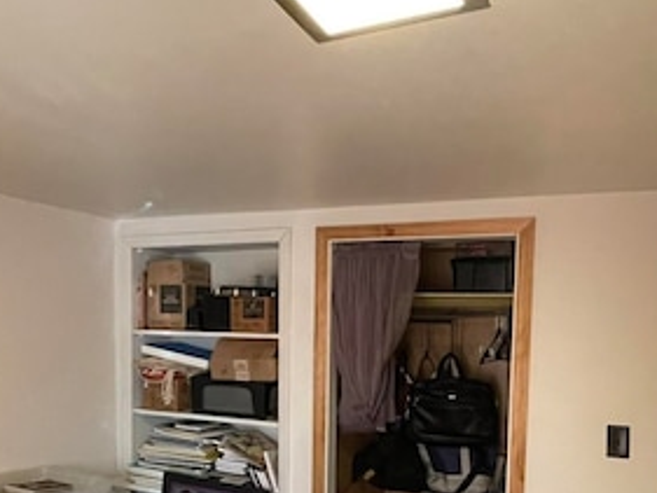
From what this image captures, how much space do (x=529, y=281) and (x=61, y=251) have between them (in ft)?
6.68

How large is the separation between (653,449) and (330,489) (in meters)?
1.30

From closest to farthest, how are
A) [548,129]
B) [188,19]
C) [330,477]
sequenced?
[188,19], [548,129], [330,477]

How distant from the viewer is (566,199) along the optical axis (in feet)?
7.54

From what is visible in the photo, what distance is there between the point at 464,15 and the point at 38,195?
2017mm

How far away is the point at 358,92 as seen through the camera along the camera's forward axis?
134 centimetres

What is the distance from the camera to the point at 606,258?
2.23 metres

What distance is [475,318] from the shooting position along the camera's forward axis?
2.98 m

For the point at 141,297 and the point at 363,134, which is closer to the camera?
the point at 363,134

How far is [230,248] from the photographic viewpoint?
311 cm

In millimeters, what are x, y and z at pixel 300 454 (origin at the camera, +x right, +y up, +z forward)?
(-130, -960, 2558)

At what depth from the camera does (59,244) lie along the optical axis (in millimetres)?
2693

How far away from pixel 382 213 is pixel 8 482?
1927 mm

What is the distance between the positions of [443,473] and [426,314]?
80cm

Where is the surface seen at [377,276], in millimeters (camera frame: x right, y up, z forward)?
(210, -160, 2631)

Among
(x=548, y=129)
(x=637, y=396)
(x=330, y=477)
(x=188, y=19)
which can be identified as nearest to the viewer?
(x=188, y=19)

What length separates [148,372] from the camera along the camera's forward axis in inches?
116

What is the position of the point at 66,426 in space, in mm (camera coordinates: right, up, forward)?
(-1240, -860, 2625)

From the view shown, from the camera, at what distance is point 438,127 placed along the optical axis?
1.56 m

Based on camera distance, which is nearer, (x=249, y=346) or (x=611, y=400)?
(x=611, y=400)

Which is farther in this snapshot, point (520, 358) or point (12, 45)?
point (520, 358)

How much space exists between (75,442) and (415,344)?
1.75 meters

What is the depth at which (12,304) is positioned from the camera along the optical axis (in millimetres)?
2445
